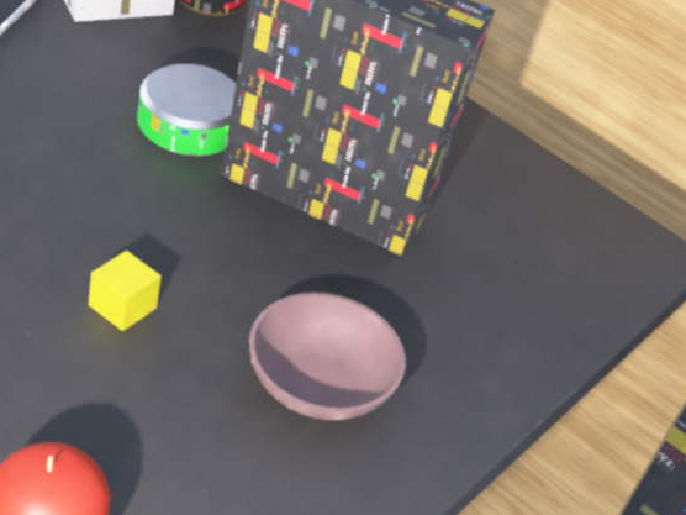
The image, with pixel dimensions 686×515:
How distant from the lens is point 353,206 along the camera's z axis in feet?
3.140

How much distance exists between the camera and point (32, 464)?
27.02 inches

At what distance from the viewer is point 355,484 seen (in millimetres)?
798

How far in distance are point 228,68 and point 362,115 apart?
0.238 meters

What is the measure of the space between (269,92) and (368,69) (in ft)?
0.284

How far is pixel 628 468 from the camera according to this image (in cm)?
144.5

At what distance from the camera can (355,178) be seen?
0.940 meters

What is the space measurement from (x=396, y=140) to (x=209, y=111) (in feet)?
0.568

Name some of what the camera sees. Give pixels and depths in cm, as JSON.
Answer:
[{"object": "cube", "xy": [123, 290], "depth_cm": 83.6}, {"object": "bowl", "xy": [326, 356], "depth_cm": 86.9}, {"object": "box", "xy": [351, 92], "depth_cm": 89.6}]

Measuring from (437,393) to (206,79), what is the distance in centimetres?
33.6

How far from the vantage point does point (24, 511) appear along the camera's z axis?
67.3 cm

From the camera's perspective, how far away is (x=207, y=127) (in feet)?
3.226

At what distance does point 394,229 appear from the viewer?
0.954m

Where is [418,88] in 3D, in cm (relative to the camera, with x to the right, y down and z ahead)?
(5.3, -11.8, 87.1)

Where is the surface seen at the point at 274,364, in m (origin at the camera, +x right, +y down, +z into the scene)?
(-0.047, 0.073, 0.850)
